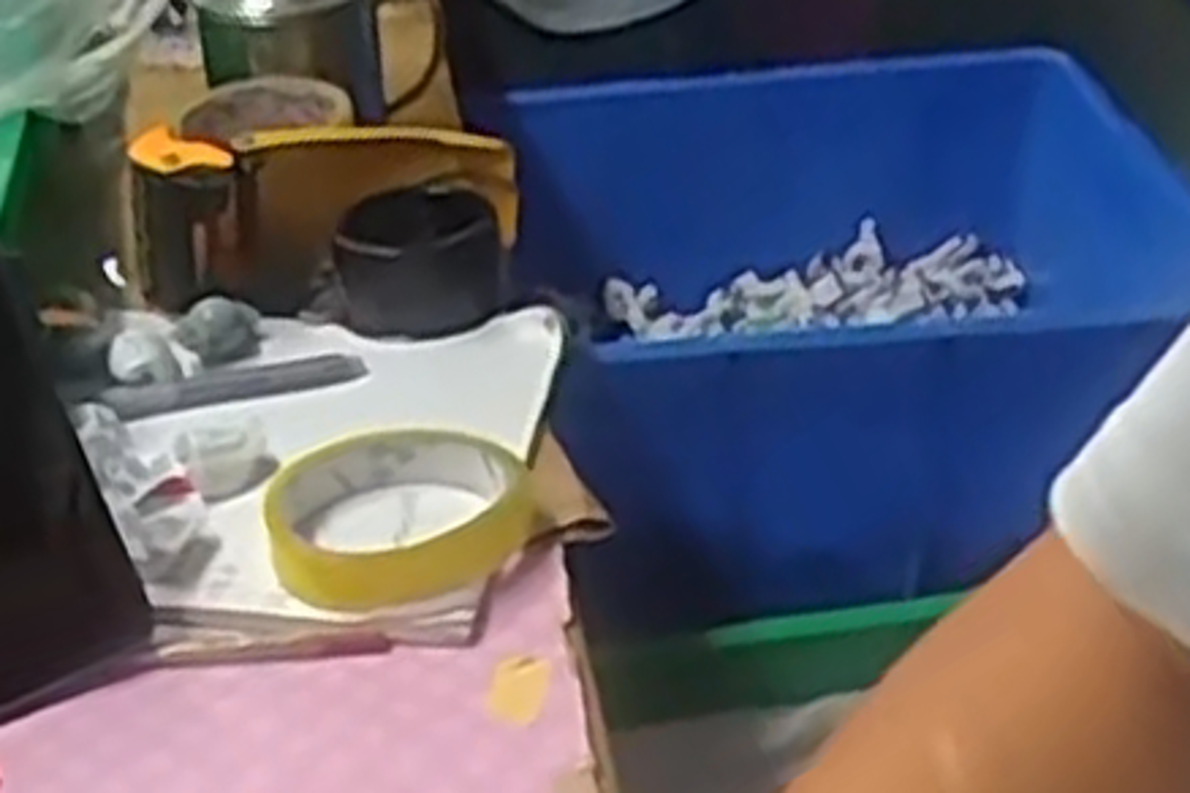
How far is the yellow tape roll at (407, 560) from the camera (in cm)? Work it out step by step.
Edges: (268, 543), (533, 492)
True size ≈ 9.6 cm
Apparent size = √((533 − 268)² + (543 − 492)²) = 270 px
Focal length ≈ 1810 px
Depth = focal length × true size ÷ apparent size = 1810 × 9.6 ÷ 270 = 64.4 cm
